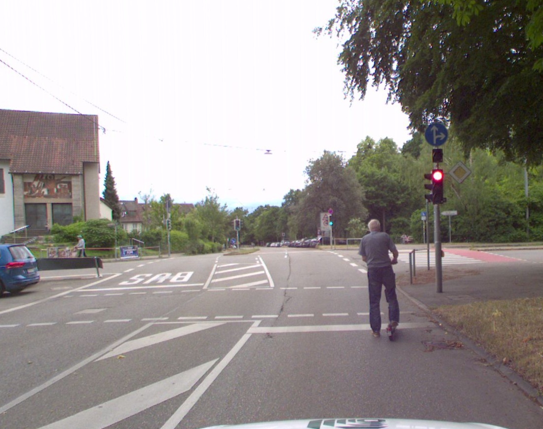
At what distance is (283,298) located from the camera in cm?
1203

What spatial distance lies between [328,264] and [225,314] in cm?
1344

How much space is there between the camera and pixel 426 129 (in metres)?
11.7

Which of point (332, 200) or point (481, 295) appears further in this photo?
point (332, 200)

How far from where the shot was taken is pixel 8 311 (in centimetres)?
1207

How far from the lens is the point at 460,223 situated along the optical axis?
41.3 meters

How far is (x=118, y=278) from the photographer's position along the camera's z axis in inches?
783

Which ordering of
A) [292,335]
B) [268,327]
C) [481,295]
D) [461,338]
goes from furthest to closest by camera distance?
[481,295]
[268,327]
[292,335]
[461,338]

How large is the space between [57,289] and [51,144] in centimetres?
3556

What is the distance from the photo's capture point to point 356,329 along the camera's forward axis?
24.9ft

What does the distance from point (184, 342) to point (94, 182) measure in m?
44.3

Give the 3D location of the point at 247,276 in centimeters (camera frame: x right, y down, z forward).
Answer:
(-76, 230, 1809)

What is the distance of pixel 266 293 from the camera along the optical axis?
42.4 feet

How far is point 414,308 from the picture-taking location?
9.60 metres

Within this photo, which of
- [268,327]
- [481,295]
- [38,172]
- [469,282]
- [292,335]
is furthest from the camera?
[38,172]

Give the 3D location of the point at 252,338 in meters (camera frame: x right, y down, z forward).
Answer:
(-0.25, 1.86, 7.33)

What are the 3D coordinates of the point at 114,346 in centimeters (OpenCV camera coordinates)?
(-219, 190, 721)

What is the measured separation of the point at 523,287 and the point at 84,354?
9879 mm

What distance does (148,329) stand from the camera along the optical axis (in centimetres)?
843

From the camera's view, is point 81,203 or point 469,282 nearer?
point 469,282

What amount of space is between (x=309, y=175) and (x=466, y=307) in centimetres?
4649

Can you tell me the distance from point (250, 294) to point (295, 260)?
12566 millimetres
